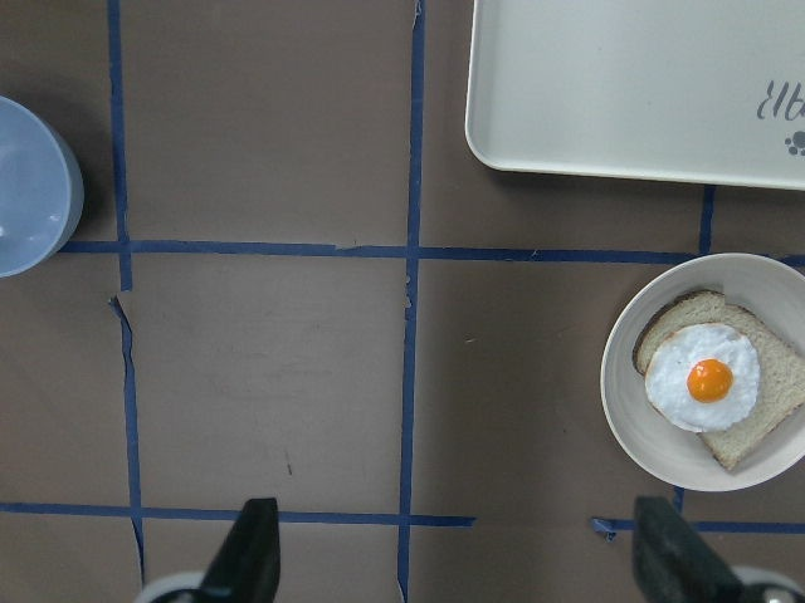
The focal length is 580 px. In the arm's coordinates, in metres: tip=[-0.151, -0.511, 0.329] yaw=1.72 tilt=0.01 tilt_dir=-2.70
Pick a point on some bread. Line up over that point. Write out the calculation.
Bread: pixel (781, 395)
Going straight down, the gripper lands at: (424, 330)
Error right in the image ≈ 0.291 m
Error up in the image ≈ -0.056 m
Image right, in the arm's axes = (cos(yaw), sin(yaw)) = (cos(1.72), sin(1.72)) = (-0.149, 0.989)
Image up, in the arm's axes = (-sin(yaw), cos(yaw)) = (-0.989, -0.149)
Move = error right × image right + error up × image up = 0.291 × (-0.149, 0.989) + (-0.056) × (-0.989, -0.149) = (0.012, 0.296) m
New position = tip + move = (-0.151, -0.511) + (0.012, 0.296) = (-0.139, -0.215) m
Distance to move = √(0.012² + 0.296²) = 0.296 m
Lined up before moving (within 0.02 m)? 0.296 ≥ 0.02, so no
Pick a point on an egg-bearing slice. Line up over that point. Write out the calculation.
Egg-bearing slice: pixel (702, 376)
Going straight down, the gripper lands at: (424, 330)
Error right in the image ≈ 0.219 m
Error up in the image ≈ -0.036 m
Image right, in the arm's axes = (cos(yaw), sin(yaw)) = (cos(1.72), sin(1.72)) = (-0.149, 0.989)
Image up, in the arm's axes = (-sin(yaw), cos(yaw)) = (-0.989, -0.149)
Move = error right × image right + error up × image up = 0.219 × (-0.149, 0.989) + (-0.036) × (-0.989, -0.149) = (0.003, 0.222) m
New position = tip + move = (-0.151, -0.511) + (0.003, 0.222) = (-0.148, -0.289) m
Distance to move = √(0.003² + 0.222²) = 0.222 m
Lined up before moving (within 0.02 m)? 0.222 ≥ 0.02, so no
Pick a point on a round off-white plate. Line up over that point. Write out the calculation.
Round off-white plate: pixel (759, 283)
Going straight down, the gripper lands at: (424, 330)
Error right in the image ≈ 0.270 m
Error up in the image ≈ 0.036 m
Image right, in the arm's axes = (cos(yaw), sin(yaw)) = (cos(1.72), sin(1.72)) = (-0.149, 0.989)
Image up, in the arm's axes = (-sin(yaw), cos(yaw)) = (-0.989, -0.149)
Move = error right × image right + error up × image up = 0.270 × (-0.149, 0.989) + 0.036 × (-0.989, -0.149) = (-0.076, 0.262) m
New position = tip + move = (-0.151, -0.511) + (-0.076, 0.262) = (-0.227, -0.249) m
Distance to move = √((-0.076)² + 0.262²) = 0.273 m
Lined up before moving (within 0.02 m)? 0.273 ≥ 0.02, so no
